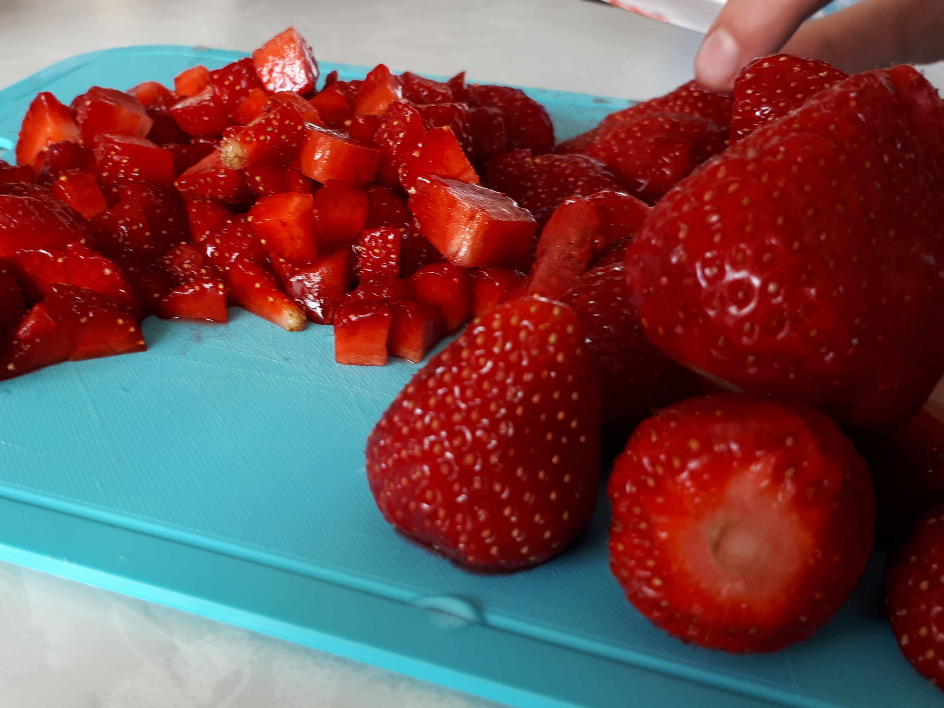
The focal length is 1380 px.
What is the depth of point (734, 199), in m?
0.164
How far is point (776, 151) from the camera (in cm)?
16.6
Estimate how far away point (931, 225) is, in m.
0.172
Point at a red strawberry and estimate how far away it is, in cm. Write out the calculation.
Pixel: (809, 255)
Edge pixels: (709, 374), (940, 103)
Size in the image = √((940 - 709)² + (374 - 103)²) = 356 px
Actual size ≈ 4.3 cm
Depth = focal length · actual size / size in the image = 1380 · 4.3 / 356 = 16.7 cm
